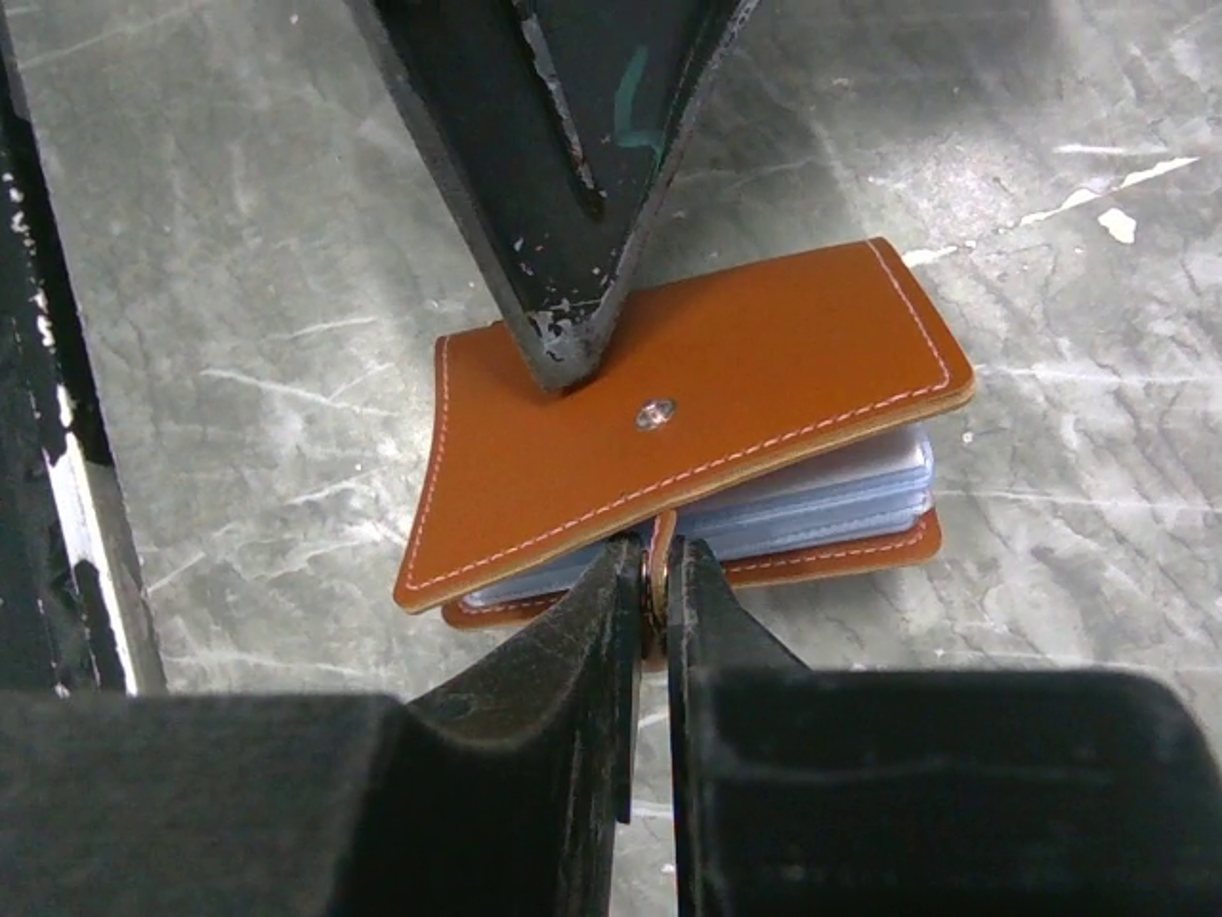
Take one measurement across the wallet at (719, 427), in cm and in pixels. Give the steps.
Real size ~ 10.2 cm
Edge pixels: (427, 469), (971, 391)
Size in pixels = sqrt((971 - 427)**2 + (469 - 391)**2) = 550 px
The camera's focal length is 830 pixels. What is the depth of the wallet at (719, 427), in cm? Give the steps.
Depth = focal length * real size / size in pixels = 830 * 10.2 / 550 = 15.4 cm
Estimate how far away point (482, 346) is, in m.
0.19
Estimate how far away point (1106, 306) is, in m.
0.19
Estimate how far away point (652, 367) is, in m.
0.17
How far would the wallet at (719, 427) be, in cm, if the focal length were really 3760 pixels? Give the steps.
Depth = focal length * real size / size in pixels = 3760 * 10.2 / 550 = 69.7 cm
